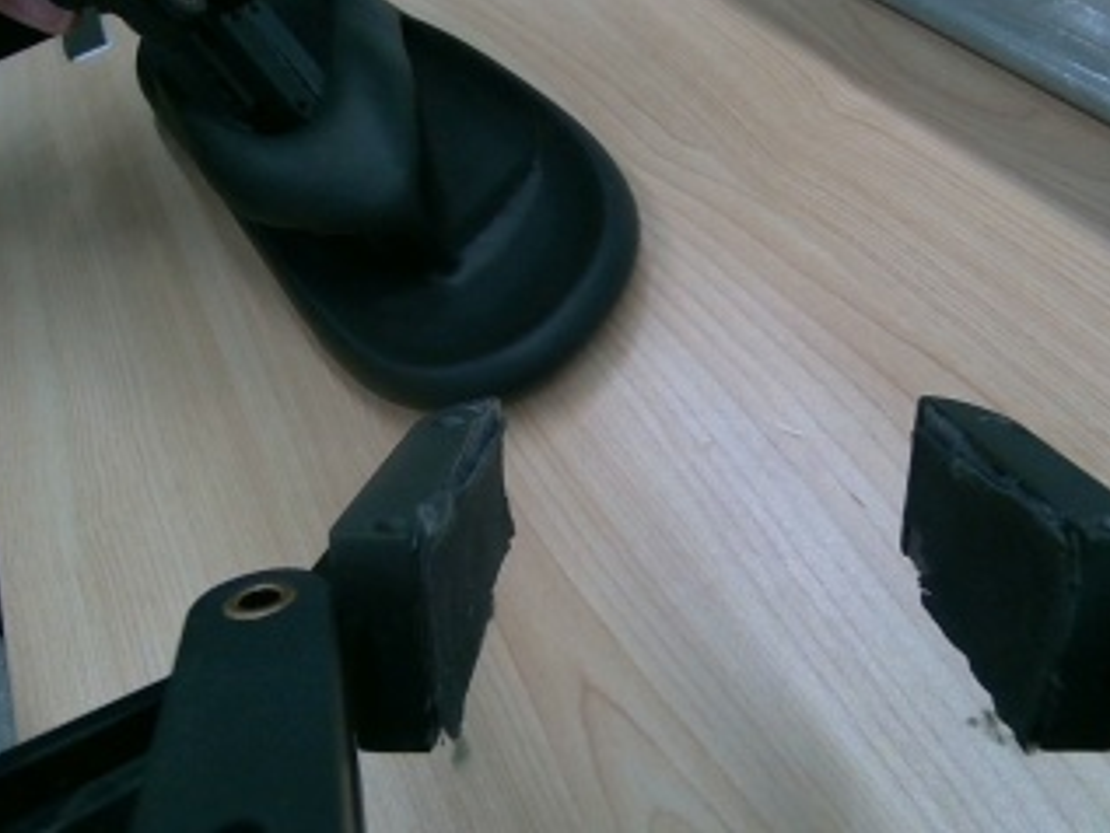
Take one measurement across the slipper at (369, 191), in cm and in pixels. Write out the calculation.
True size ≈ 10.6 cm
Opposite edges: (270, 265), (518, 82)
Size in pixels = √((518 - 270)² + (265 - 82)²) = 308 px
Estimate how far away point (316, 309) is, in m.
0.239
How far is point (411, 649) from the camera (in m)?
0.069
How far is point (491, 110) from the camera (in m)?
0.267
